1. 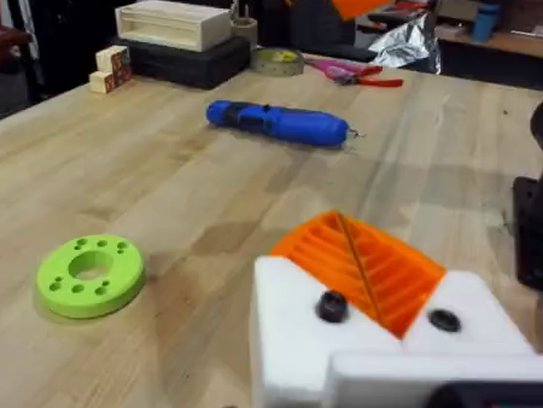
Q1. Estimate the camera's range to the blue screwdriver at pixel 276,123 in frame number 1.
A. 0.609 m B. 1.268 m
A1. A

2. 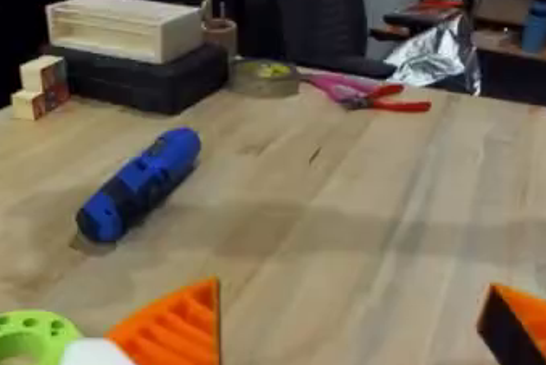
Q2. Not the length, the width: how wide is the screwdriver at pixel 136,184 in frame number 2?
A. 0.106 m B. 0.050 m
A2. B

